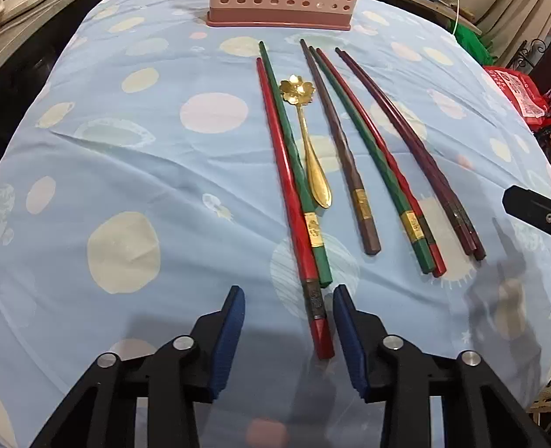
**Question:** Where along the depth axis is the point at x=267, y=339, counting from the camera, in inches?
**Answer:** About 4.6in.

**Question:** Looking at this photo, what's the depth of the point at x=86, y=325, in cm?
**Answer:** About 10.6cm.

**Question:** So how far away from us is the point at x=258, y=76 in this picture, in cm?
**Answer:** About 20.0cm.

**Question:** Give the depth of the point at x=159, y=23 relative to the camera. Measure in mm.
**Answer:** About 243mm.

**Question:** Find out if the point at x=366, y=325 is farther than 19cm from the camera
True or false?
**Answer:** False.

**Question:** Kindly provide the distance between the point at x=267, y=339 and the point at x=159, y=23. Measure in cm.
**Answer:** About 35.6cm.

